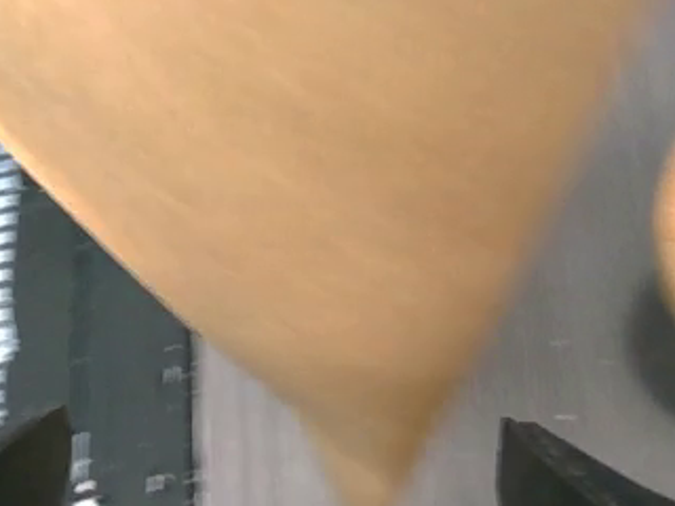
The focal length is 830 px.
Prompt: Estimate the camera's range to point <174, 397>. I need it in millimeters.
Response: 400

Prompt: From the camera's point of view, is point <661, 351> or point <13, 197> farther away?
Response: point <13, 197>

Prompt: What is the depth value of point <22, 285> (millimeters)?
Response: 430

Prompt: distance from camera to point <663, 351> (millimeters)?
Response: 376

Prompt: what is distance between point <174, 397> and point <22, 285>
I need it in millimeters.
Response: 106

